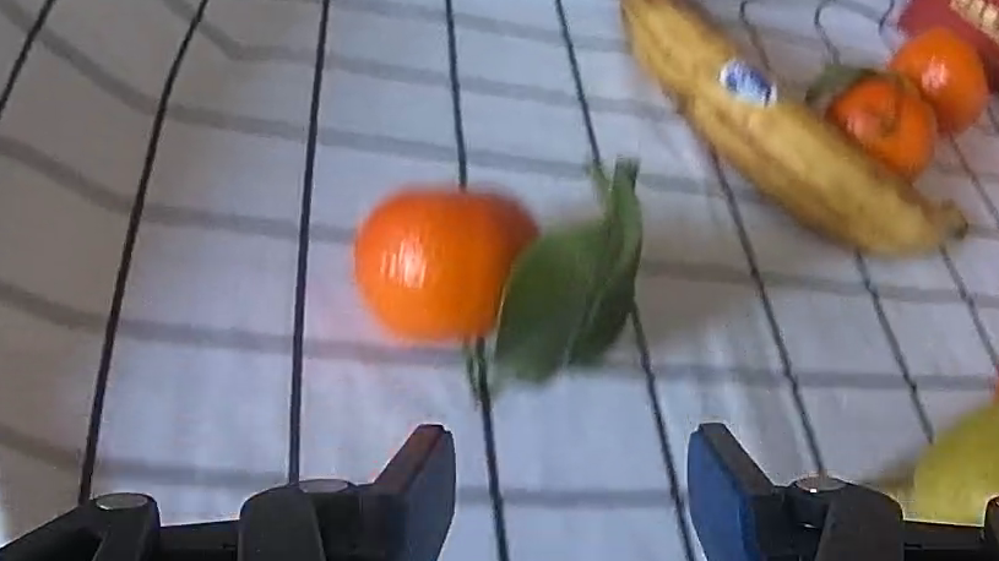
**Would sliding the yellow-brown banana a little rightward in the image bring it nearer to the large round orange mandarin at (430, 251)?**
no

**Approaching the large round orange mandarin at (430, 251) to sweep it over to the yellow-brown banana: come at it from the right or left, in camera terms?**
left

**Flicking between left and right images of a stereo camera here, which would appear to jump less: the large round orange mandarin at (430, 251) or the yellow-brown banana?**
the yellow-brown banana

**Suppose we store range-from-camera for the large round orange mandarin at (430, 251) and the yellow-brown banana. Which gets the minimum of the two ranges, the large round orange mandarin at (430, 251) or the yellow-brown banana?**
the large round orange mandarin

